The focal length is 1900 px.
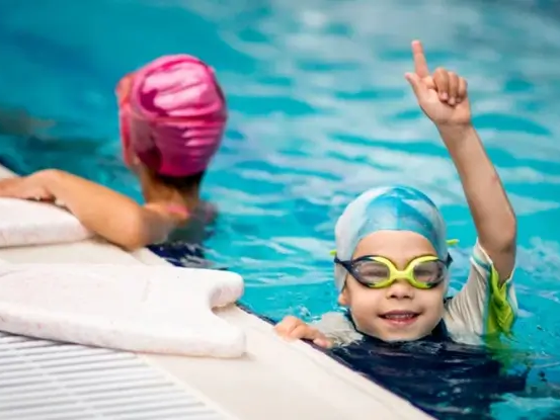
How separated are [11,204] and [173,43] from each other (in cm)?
737

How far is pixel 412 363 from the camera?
588cm

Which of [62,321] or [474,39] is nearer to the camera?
[62,321]

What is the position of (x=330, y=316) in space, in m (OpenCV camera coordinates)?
(0.17, 0.37, 6.55)

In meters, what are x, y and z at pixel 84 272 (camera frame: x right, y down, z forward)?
(-0.62, 0.20, 6.04)

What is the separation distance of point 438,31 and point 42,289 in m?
8.98

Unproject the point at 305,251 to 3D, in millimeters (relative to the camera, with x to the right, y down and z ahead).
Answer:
(119, 195, 8924)

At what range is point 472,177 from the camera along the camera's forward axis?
5.81 metres

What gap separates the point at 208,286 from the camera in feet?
19.2

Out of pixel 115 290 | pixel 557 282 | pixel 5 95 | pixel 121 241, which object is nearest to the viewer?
pixel 115 290

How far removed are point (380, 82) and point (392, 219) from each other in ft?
22.8

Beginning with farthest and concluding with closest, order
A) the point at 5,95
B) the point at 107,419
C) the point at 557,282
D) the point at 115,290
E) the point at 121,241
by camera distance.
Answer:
1. the point at 5,95
2. the point at 557,282
3. the point at 121,241
4. the point at 115,290
5. the point at 107,419

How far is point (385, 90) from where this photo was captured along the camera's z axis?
12.8 meters

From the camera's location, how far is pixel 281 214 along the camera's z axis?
968cm

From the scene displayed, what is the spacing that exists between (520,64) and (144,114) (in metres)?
5.68

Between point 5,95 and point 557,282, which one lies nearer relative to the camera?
point 557,282

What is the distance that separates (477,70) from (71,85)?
2.83 m

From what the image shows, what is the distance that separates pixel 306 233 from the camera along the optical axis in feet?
30.6

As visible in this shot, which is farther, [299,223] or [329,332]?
[299,223]

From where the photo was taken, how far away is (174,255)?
313 inches

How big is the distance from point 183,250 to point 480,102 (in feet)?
14.6

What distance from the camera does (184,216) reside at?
8.24m

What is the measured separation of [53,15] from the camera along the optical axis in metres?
15.6
